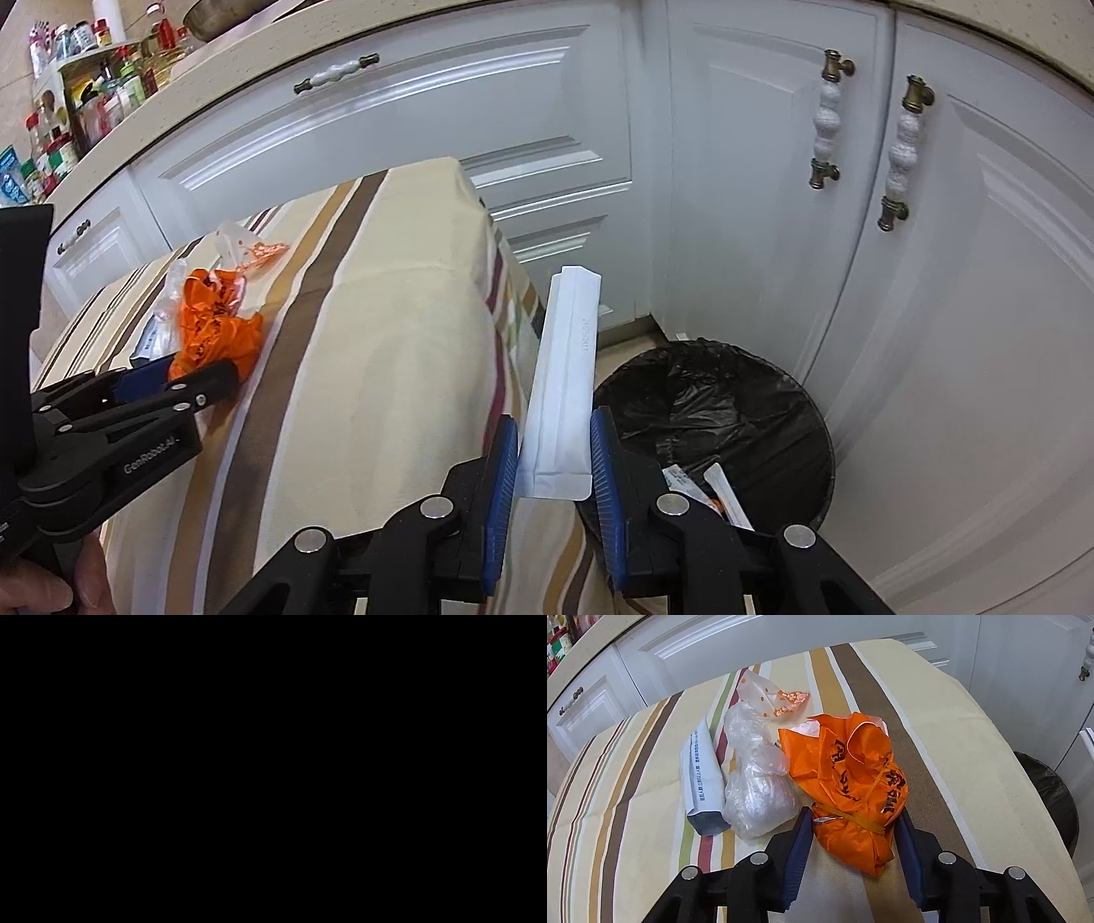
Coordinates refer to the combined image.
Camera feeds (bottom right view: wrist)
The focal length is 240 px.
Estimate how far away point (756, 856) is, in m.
0.077
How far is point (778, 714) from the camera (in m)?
0.204
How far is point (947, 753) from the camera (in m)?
0.167
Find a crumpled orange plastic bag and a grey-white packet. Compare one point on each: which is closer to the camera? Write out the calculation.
Crumpled orange plastic bag: pixel (853, 783), depth ≈ 11.1 cm
Grey-white packet: pixel (702, 783), depth ≈ 14.5 cm
Comparison: 11.1 < 14.5
Answer: crumpled orange plastic bag
